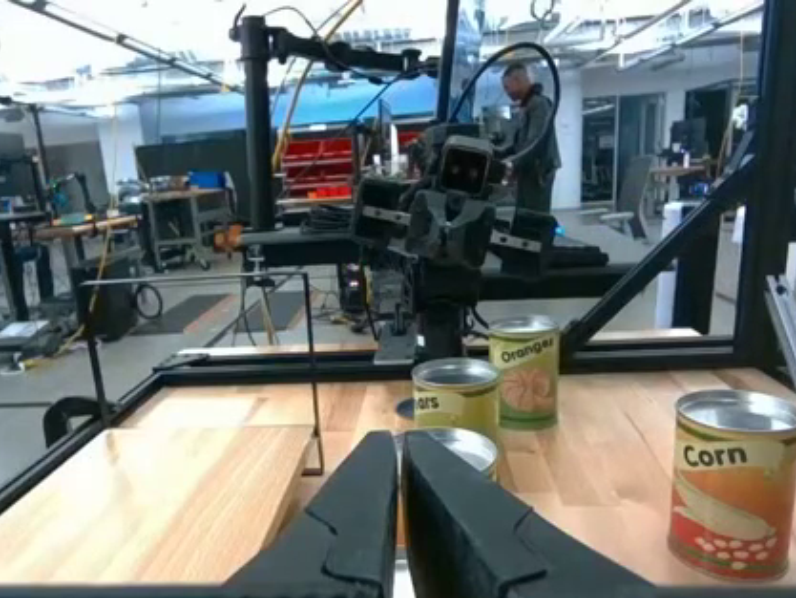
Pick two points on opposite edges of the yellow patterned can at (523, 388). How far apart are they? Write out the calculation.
Real span ≈ 10.7 cm
Edge pixels: (523, 318), (523, 428)
Apparent span = 428 - 318 = 110 px
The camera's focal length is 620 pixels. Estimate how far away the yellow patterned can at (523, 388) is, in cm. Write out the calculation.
Distance = focal length * real span / apparent span = 620 * 10.7 / 110 = 60.3 cm
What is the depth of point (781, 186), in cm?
65.1
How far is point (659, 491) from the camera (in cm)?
47.1
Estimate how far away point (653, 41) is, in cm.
421.1
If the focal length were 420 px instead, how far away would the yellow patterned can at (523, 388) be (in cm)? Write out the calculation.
Distance = focal length * real span / apparent span = 420 * 10.7 / 110 = 40.9 cm
